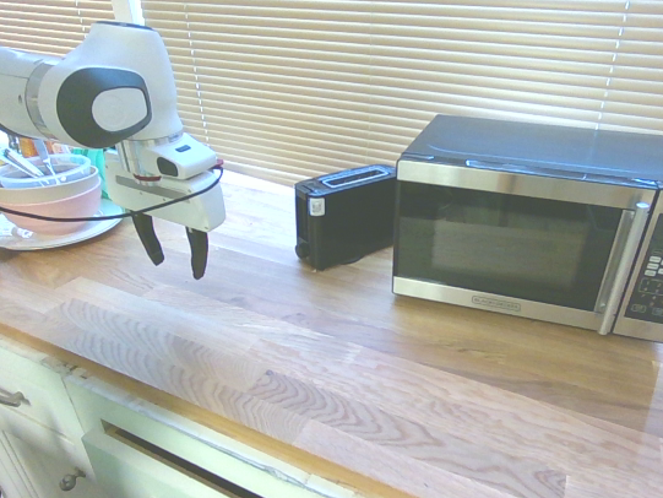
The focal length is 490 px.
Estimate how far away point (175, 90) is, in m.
0.622
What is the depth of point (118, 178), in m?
0.699
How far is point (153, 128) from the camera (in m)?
0.609
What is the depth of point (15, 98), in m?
0.521
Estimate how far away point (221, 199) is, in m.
0.662
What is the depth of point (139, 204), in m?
0.700
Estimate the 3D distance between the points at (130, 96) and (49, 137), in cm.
10.3
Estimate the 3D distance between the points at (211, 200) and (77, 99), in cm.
19.1
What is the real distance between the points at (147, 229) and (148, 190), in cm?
8.3
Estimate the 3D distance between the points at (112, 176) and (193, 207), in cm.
15.0
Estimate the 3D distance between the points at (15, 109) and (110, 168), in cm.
16.8
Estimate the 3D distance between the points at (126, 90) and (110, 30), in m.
0.075
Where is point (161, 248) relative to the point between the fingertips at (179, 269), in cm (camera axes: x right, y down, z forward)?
-3.3, -3.3, 0.9
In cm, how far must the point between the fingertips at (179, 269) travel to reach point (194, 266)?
5.3
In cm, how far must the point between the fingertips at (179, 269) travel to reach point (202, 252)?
7.0
